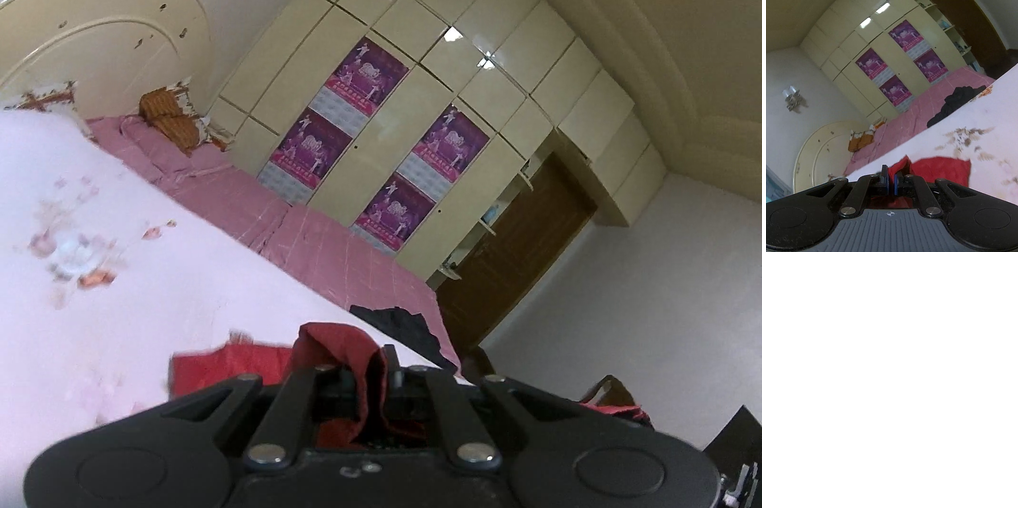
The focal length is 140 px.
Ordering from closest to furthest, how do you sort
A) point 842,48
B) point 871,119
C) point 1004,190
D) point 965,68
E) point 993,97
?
point 1004,190, point 993,97, point 965,68, point 842,48, point 871,119

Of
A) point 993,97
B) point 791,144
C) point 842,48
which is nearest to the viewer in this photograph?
point 993,97

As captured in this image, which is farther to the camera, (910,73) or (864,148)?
(910,73)

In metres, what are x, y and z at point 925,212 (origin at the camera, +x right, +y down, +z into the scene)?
(0.015, 0.038, 0.054)

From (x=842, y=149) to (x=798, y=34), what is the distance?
2196mm

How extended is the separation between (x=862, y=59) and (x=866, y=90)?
1.831 feet

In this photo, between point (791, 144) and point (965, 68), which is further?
point (965, 68)

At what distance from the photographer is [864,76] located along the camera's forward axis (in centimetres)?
236.5

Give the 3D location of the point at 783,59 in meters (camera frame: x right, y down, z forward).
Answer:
(-1.759, -1.113, 1.669)

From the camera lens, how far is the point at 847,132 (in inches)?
82.26

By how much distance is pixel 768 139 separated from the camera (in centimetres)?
111.4

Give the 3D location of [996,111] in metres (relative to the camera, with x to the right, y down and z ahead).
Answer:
(0.335, -0.052, 0.375)

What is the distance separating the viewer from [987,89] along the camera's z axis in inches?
19.44

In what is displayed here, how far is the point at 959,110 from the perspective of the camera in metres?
0.540

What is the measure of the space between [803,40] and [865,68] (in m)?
1.451

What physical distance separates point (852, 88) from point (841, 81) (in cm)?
24.4

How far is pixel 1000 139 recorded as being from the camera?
0.298 meters

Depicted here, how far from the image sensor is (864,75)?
7.744 ft

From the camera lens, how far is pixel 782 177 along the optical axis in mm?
1063

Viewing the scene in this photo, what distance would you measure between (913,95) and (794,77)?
198.1 cm

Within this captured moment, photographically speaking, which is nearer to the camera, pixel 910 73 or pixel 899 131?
pixel 899 131

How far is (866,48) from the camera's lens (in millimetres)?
2118

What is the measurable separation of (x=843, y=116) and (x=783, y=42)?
1773 millimetres
